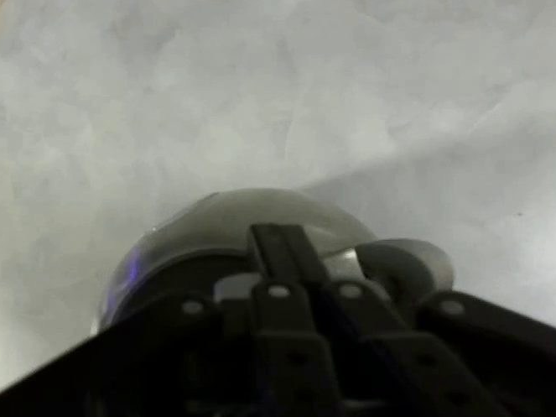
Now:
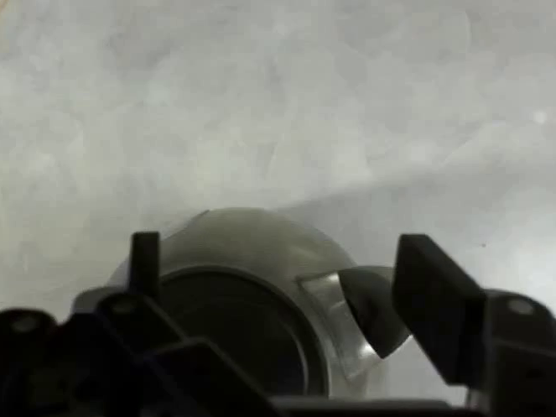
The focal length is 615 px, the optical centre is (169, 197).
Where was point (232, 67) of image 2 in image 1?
[241, 44]
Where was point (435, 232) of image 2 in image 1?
[466, 203]
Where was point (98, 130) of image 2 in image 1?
[107, 119]
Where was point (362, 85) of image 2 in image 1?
[379, 52]
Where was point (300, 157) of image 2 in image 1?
[318, 133]
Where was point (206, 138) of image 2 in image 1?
[218, 120]
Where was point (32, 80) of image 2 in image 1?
[37, 73]
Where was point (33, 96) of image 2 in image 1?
[39, 89]
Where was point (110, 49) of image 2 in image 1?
[114, 36]
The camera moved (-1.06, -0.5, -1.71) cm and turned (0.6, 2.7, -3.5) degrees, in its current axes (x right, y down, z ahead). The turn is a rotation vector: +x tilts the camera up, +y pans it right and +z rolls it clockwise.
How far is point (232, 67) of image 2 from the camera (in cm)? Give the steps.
Same point in image 1: (241, 44)
Lens distortion: small
With the camera's turn undone = (241, 44) rotated by (-0.6, -2.7, 3.5) degrees = (221, 55)
Parallax in y = 55 - 67 = -12 px
Pixels from centre = 55 - 197 = -142 px
Depth = (focal length × move down - pixels from centre × move ahead) / parallax = (615 × (-0.5) - (-142) × (-1.71)) / (-12) = (-307.5 - 242.82) / (-12) = -550.32 / (-12) = 45.9 cm
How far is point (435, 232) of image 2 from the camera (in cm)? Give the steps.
Same point in image 1: (466, 203)
Lens distortion: small
With the camera's turn undone = (466, 203) rotated by (-0.6, -2.7, 3.5) degrees = (430, 226)
Parallax in y = 226 - 232 = -6 px, too small to triangulate
Estimated depth ≈ 42.2 cm
